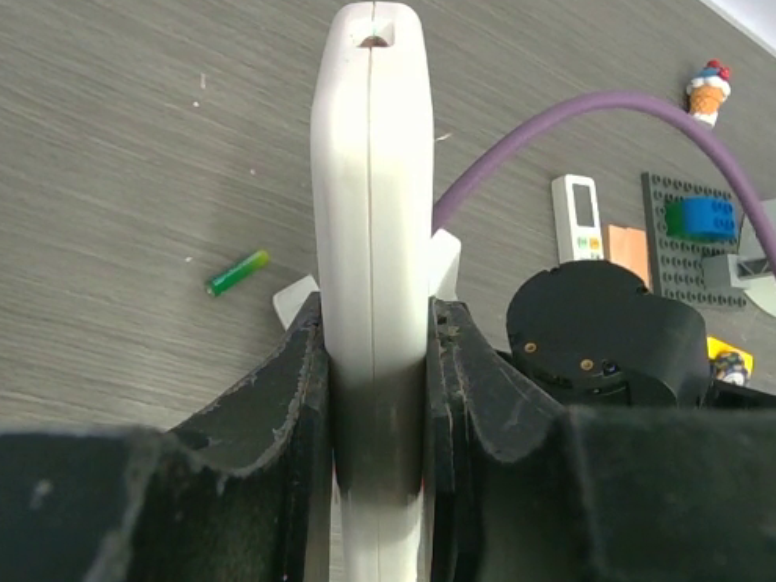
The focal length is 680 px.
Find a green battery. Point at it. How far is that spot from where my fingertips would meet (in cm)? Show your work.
Where the fingertips would meet: pixel (388, 313), depth ≈ 14.9 cm
Green battery: pixel (257, 259), depth ≈ 42.7 cm
Forward = object depth - fingertip depth = 42.7 - 14.9 = 27.8 cm
Right of the fingertips ≈ -8.8 cm
Down from the fingertips ≈ 0.1 cm
Distance = sqrt(forward^2 + right^2 + down^2) = sqrt(27.8^2 + (-8.8)^2 + 0.1^2) = 29.2 cm
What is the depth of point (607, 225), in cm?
61.0
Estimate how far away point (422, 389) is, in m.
0.111
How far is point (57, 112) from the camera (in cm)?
39.2
